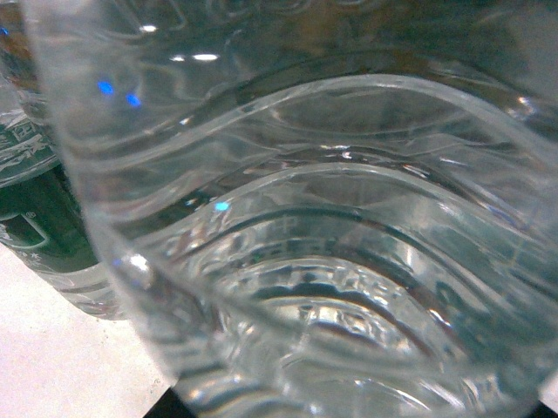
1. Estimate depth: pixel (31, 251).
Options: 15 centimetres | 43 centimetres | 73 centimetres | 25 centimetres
15 centimetres
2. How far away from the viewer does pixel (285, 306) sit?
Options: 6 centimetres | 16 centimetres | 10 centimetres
16 centimetres
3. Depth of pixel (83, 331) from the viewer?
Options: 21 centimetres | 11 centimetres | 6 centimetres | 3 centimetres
21 centimetres
